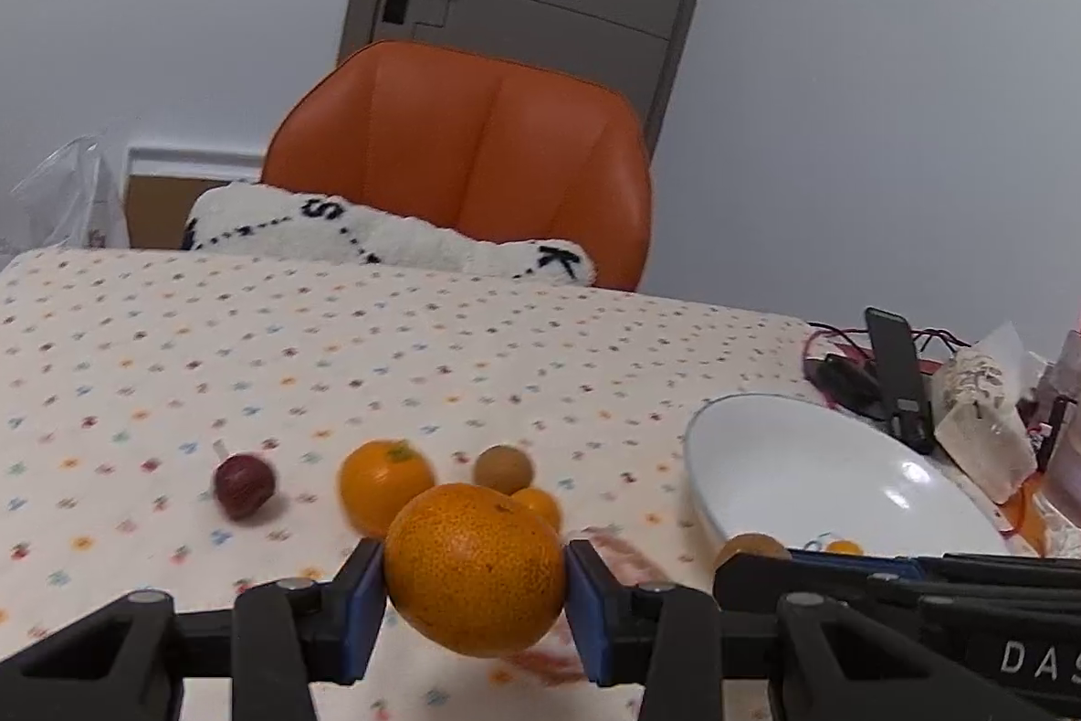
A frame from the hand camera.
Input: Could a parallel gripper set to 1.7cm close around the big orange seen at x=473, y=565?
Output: Nope
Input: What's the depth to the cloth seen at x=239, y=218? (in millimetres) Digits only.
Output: 725
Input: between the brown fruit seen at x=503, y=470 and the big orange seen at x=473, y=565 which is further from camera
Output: brown fruit
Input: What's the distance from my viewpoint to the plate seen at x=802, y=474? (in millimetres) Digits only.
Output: 359
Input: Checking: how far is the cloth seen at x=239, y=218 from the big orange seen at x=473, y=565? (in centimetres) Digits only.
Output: 69.1
